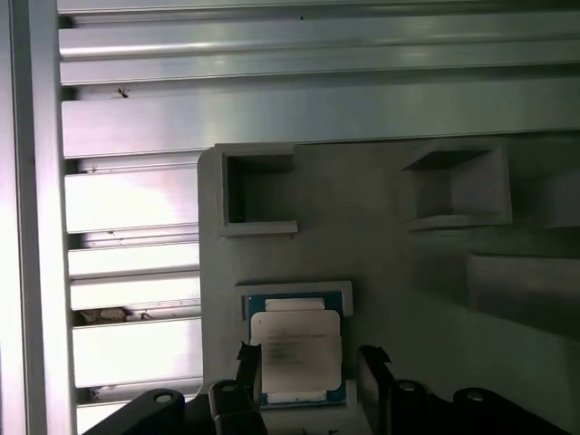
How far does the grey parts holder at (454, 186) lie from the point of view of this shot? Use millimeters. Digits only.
189
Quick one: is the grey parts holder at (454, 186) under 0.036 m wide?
No
